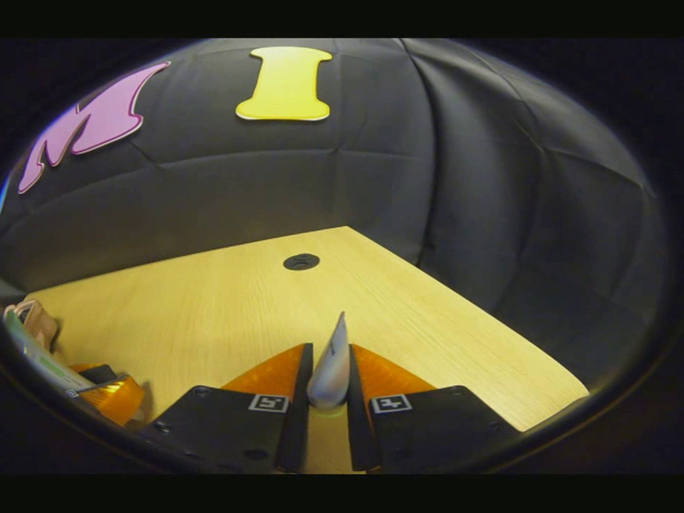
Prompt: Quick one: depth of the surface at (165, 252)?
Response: approximately 39.1 centimetres

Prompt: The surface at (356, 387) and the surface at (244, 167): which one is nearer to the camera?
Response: the surface at (356, 387)

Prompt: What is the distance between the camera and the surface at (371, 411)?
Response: approximately 5.9 centimetres

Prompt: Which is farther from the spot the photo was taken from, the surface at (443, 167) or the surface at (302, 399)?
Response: the surface at (443, 167)

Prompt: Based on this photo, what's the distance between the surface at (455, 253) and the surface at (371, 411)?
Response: approximately 64.8 centimetres

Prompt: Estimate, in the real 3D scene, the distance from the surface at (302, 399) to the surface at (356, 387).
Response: approximately 2.8 centimetres

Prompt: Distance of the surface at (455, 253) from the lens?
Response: approximately 60.2 centimetres

